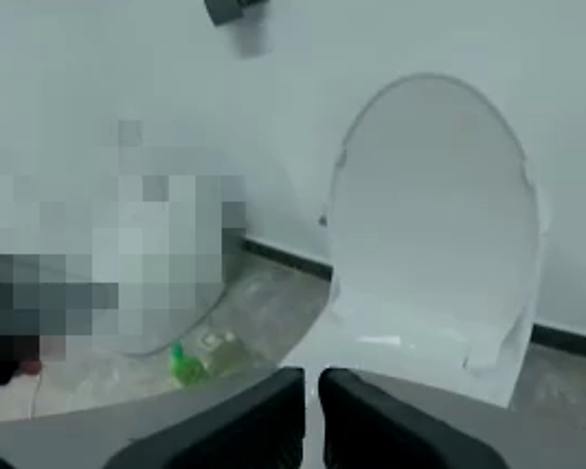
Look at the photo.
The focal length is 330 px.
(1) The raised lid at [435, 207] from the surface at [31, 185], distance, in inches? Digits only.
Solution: 68.4
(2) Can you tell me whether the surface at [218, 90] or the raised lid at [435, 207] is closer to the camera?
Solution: raised lid at [435, 207]
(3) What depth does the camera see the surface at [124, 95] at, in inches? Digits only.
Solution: 59.4
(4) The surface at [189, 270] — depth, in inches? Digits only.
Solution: 46.3
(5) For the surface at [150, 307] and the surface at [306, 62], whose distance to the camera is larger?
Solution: surface at [150, 307]
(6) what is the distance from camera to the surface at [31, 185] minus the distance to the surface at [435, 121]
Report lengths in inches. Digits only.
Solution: 37.6
